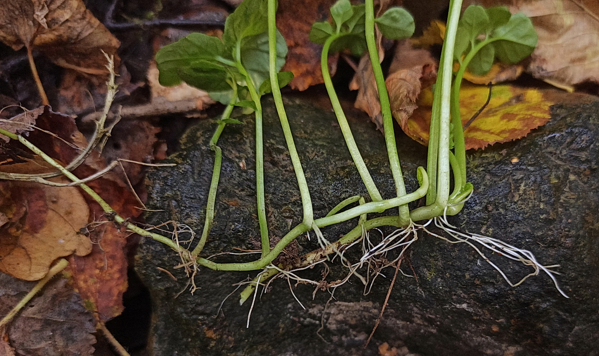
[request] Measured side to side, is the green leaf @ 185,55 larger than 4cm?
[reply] no
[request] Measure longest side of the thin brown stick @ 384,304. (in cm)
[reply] 3.8cm
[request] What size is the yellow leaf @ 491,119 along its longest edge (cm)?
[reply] 6.3cm
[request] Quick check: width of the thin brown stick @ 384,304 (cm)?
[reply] 0.1cm
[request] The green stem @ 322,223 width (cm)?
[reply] 0.3cm
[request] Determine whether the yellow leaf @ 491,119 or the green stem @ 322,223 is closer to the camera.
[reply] the green stem
